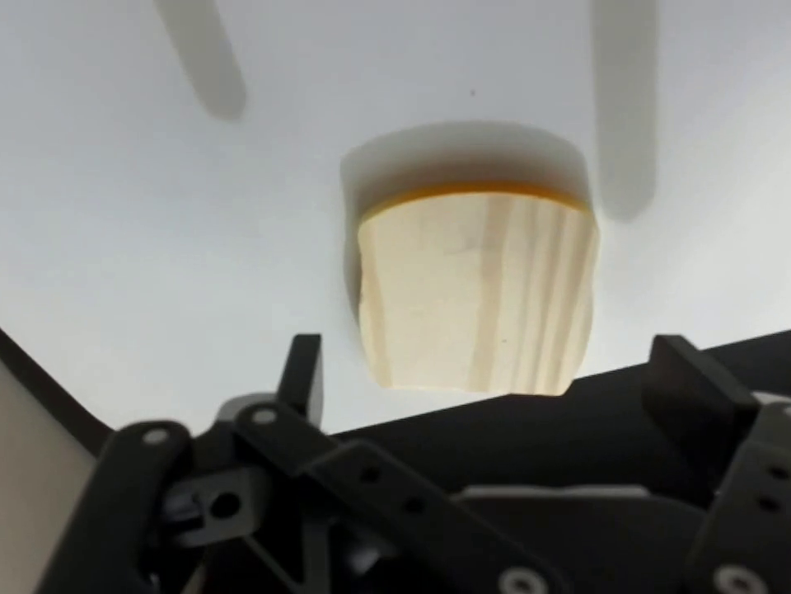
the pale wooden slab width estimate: 64 mm.
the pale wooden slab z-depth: 163 mm.
